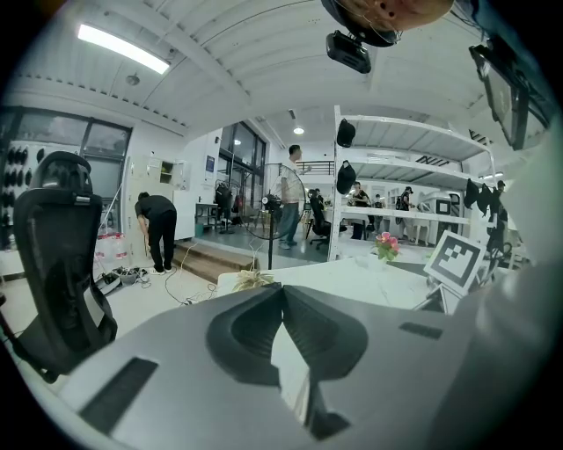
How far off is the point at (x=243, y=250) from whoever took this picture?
approximately 214.8 cm
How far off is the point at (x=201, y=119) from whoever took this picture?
approximately 215.1 cm
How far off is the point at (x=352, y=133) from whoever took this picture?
approximately 88.7 cm
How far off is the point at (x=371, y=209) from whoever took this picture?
approximately 95.6 cm
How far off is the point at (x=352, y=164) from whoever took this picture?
approximately 102.8 cm
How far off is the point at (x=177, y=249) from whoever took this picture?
approximately 226.5 cm
